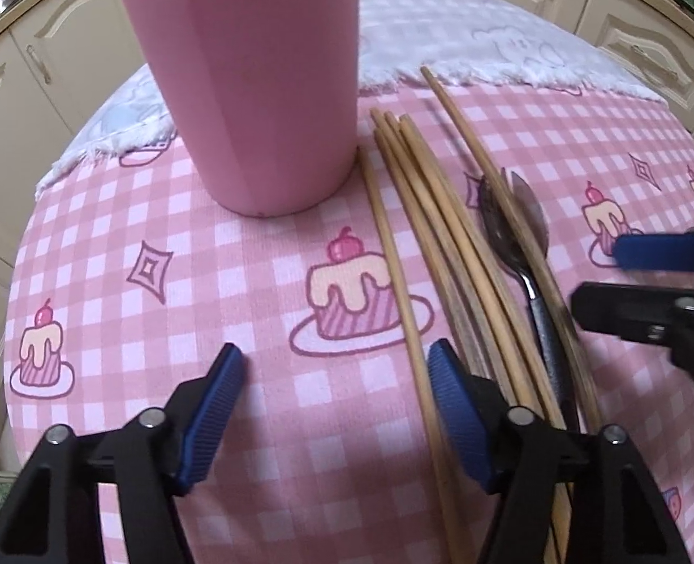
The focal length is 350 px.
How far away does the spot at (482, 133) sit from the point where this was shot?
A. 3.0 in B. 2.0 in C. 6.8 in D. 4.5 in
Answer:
C
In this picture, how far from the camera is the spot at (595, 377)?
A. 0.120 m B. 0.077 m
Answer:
A
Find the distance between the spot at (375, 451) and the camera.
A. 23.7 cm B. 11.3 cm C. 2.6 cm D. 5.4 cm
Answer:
B
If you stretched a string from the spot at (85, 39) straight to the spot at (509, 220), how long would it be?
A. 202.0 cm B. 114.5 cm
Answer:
B
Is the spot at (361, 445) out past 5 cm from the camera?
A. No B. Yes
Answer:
B
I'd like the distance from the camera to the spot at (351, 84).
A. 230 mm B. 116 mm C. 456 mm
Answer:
B
